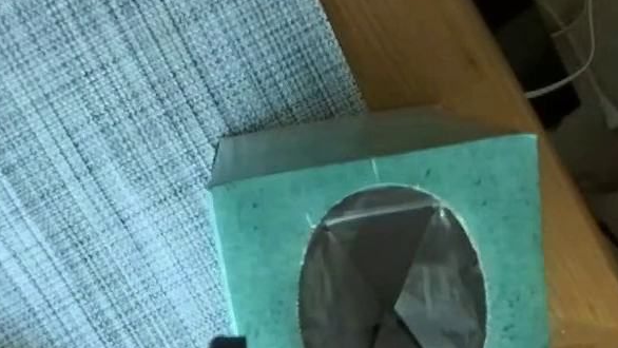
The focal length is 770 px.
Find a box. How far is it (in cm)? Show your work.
Location: (375, 207)
Edges: (230, 308), (541, 259)
Size in pixels = √((541 − 230)² + (308 − 259)²) = 315 px
Real size ≈ 10.7 cm
Distance from the camera = focal length × real size / size in pixels = 770 × 10.7 / 315 = 26.2 cm
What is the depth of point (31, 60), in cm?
35.8
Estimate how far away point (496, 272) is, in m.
0.266
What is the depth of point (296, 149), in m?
0.297
